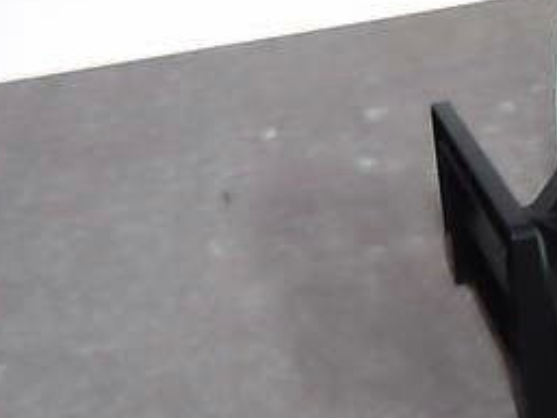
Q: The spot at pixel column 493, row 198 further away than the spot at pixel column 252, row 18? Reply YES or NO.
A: NO.
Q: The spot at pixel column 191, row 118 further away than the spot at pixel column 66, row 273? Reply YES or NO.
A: YES.
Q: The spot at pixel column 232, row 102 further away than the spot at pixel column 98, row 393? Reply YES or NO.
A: YES.
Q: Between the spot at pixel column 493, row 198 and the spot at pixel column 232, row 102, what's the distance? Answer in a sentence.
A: My estimate is 36 centimetres.
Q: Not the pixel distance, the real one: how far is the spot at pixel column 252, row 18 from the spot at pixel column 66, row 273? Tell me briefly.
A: Roughly 35 centimetres.
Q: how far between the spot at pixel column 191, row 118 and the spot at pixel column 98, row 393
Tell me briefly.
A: Looks like 29 centimetres.
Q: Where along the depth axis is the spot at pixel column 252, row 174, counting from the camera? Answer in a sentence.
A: I'd estimate 56 centimetres.
